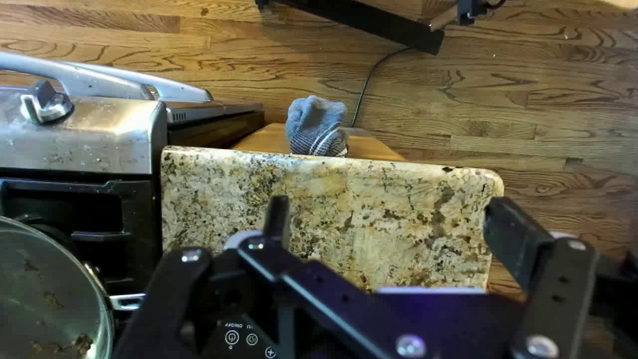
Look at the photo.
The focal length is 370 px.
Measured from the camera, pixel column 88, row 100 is 0.45 meters away.
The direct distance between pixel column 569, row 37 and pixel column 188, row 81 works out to 1.35 meters.
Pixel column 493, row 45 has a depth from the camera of 1.28 meters.
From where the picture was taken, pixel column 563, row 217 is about 1.45 meters away.
